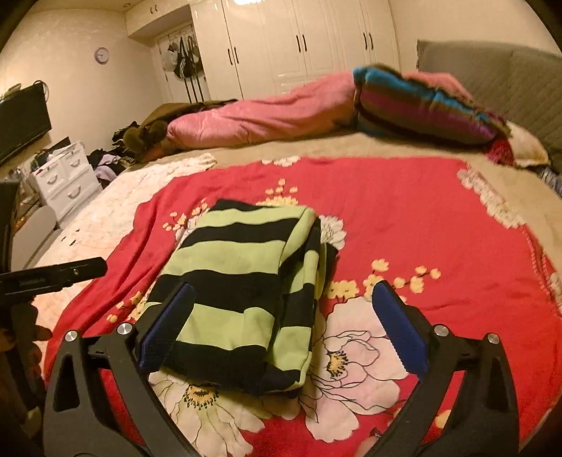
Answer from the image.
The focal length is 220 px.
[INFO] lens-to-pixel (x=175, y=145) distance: 981 mm
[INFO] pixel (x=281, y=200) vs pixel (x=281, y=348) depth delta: 271 mm
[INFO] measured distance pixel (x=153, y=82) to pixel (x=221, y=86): 1364 mm
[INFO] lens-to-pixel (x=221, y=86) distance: 2196 mm
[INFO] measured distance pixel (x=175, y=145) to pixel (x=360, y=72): 918 mm
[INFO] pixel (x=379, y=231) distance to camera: 314 mm
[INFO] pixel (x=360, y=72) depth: 528 mm
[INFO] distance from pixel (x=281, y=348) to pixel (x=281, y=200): 310 mm
